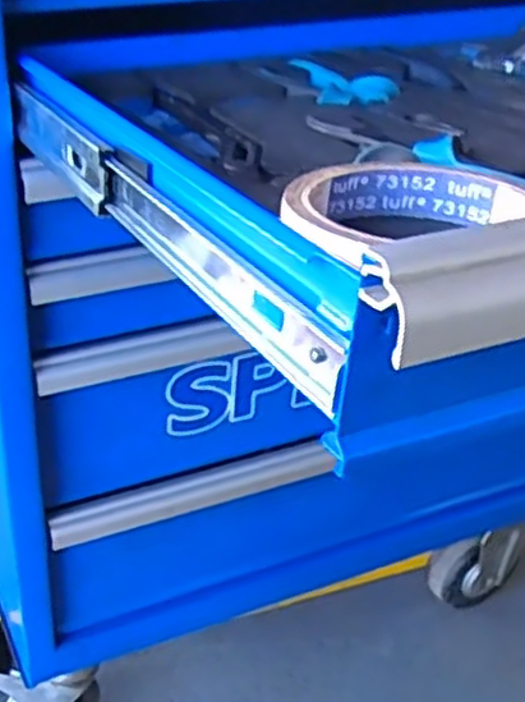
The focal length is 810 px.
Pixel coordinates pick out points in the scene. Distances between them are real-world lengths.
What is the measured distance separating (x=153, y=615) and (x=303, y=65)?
52.4 centimetres

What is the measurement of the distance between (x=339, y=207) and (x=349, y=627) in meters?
0.869

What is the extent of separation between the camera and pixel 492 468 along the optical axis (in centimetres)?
94.4

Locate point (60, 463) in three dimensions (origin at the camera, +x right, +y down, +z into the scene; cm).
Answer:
(-16.8, 9.4, 64.8)

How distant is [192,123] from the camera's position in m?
0.472

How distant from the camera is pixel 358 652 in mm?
1040

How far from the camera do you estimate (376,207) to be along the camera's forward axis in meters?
0.321

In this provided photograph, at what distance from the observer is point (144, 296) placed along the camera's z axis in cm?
62.4

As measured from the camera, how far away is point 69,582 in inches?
27.63

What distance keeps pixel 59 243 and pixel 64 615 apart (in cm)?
36.4

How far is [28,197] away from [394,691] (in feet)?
2.508

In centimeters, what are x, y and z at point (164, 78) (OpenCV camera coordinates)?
(-6.6, -17.6, 52.7)

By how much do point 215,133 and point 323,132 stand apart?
57 mm

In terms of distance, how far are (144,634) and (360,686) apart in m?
0.334

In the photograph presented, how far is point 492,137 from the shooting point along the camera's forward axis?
42.5 cm

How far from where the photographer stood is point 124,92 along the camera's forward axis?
0.510 m

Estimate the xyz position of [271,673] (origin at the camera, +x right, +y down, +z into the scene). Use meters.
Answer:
(0.007, 0.397, 0.992)

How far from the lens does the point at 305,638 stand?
104.7 centimetres

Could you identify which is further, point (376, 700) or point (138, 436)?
point (376, 700)
